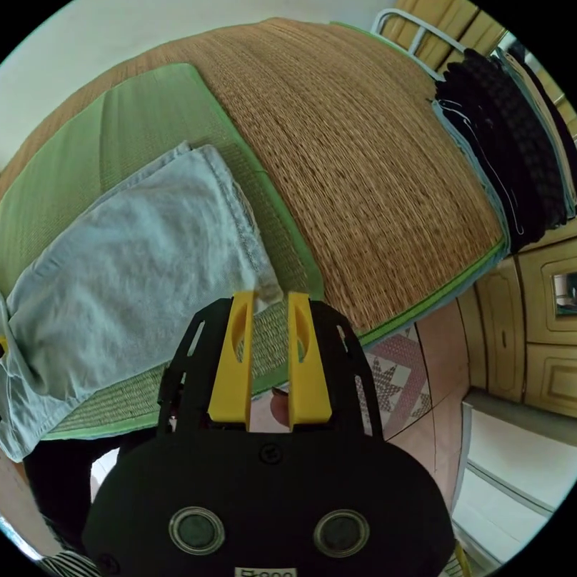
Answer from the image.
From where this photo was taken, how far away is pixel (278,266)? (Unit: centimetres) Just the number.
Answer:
22.2
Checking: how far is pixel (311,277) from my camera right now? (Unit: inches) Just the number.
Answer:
8.8
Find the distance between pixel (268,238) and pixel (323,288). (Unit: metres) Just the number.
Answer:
0.084
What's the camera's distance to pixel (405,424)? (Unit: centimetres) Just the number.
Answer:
85.9
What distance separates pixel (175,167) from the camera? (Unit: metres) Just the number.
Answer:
0.213
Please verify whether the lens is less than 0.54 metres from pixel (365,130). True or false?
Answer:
true
